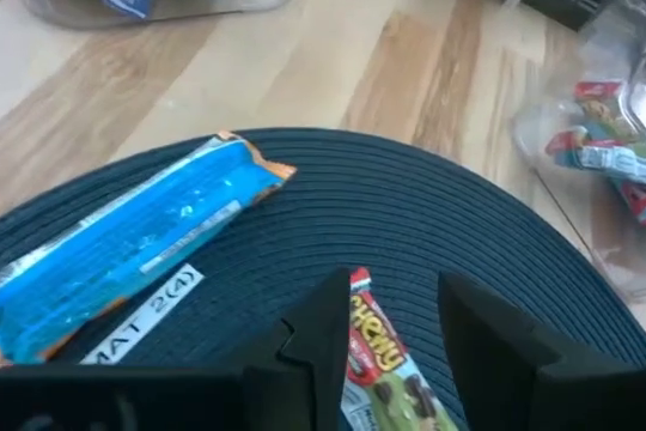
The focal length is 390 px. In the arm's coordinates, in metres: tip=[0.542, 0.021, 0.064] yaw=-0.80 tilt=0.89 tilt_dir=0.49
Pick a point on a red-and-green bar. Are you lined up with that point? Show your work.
Red-and-green bar: pixel (379, 352)
Where the gripper would land if it went straight down: (328, 335)
Error right in the picture ≈ 0.016 m
Error up in the picture ≈ -0.009 m
Picture right, in the arm's axes = (cos(yaw), sin(yaw)) = (cos(-0.80), sin(-0.80)) = (0.697, -0.717)
Picture up, in the arm's axes = (-sin(yaw), cos(yaw)) = (0.717, 0.697)
Move = error right · picture right + error up · picture up = 0.016 · (0.697, -0.717) + (-0.009) · (0.717, 0.697) = (0.005, -0.018) m
Goal = tip + move = (0.542, 0.021) + (0.005, -0.018) = (0.547, 0.003) m
Distance to move = √(0.005² + (-0.018)²) = 0.019 m
Lined up (within 0.02 m)? 0.019 < 0.02, so yes
